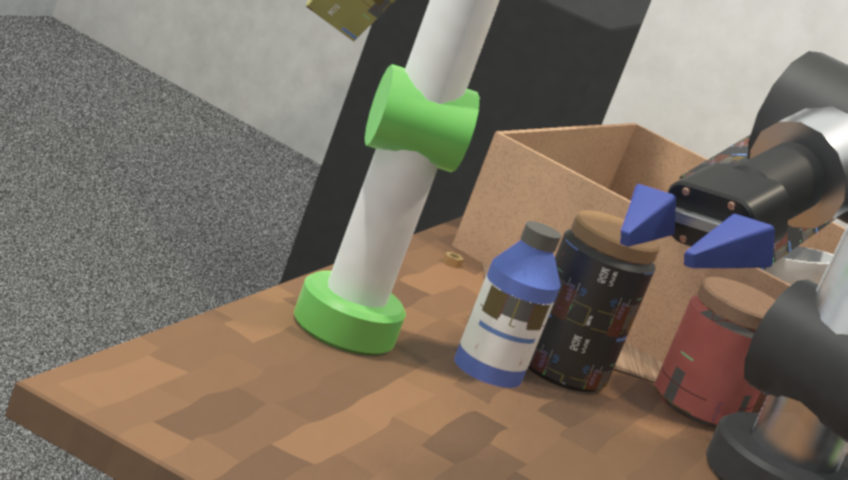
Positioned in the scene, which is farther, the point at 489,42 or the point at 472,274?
the point at 489,42

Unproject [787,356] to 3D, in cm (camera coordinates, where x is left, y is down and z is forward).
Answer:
(-28.1, 9.0, 147.0)

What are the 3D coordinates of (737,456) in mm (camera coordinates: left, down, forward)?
(-245, 169, 1486)

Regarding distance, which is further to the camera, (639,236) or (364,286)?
(364,286)

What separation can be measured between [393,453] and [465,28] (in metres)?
0.322

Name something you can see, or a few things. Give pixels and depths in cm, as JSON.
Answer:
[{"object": "jar", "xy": [713, 352], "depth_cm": 157.9}, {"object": "nut", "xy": [453, 260], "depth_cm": 176.0}]

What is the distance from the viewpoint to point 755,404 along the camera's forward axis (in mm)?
1670

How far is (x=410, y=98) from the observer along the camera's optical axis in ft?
4.679

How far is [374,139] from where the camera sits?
1.436 metres

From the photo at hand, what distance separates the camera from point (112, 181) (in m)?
4.271

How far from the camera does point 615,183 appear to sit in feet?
6.734

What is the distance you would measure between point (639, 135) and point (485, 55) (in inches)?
54.41

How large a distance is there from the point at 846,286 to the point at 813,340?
0.159 ft

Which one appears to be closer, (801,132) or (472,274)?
(801,132)

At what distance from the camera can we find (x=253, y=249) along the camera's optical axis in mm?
4182

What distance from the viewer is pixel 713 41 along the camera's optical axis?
7.319 feet

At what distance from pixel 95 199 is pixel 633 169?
7.502 ft

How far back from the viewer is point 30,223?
12.675 ft
